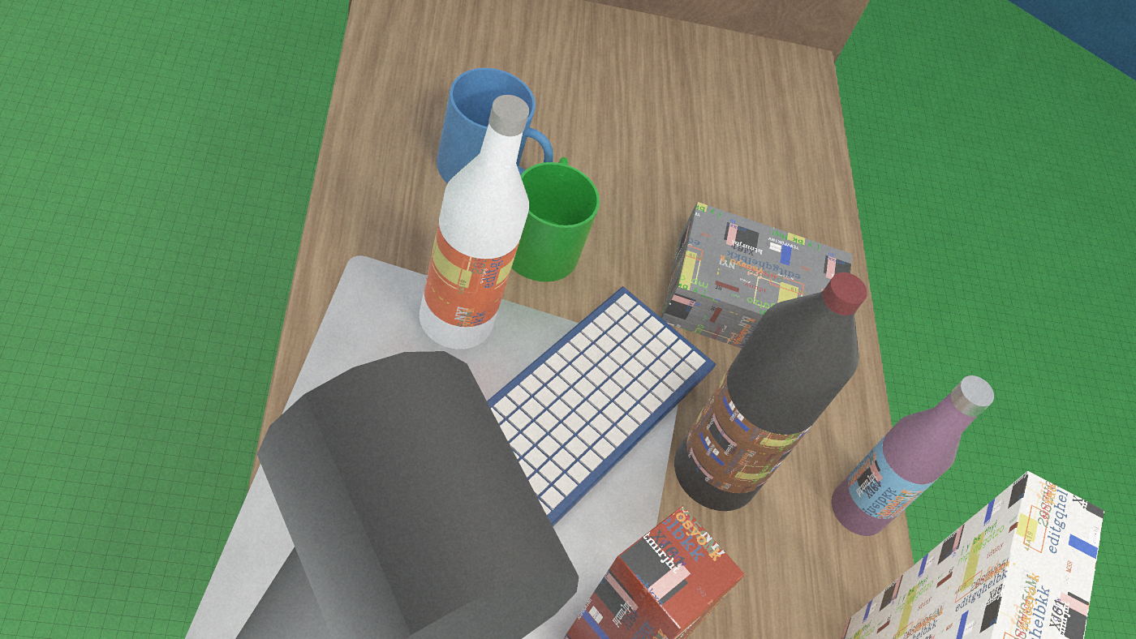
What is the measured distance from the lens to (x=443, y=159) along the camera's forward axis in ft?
4.066

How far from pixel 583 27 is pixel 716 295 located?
473 millimetres

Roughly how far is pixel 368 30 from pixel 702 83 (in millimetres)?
422

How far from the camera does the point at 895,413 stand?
206.0 cm

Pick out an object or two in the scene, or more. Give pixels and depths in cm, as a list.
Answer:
- box (660, 585): 83.6 cm

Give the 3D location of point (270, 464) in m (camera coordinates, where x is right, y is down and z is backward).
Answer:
(-0.133, 0.065, -0.507)

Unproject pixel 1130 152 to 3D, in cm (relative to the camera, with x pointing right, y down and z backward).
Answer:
(131.9, -39.3, -265.7)

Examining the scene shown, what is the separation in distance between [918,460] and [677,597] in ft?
0.975

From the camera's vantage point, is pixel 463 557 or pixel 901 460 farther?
pixel 901 460

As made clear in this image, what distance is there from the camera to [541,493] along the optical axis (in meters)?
1.047

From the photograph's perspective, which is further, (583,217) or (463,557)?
(583,217)

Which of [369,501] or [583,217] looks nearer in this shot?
[369,501]

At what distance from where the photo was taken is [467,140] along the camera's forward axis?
3.899ft

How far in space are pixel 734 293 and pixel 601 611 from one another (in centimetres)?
40.1

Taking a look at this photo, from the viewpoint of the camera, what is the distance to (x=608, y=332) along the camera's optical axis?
1.164 metres

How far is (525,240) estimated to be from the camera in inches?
45.82

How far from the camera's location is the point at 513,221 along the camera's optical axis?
3.242 ft

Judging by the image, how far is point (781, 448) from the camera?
0.998m
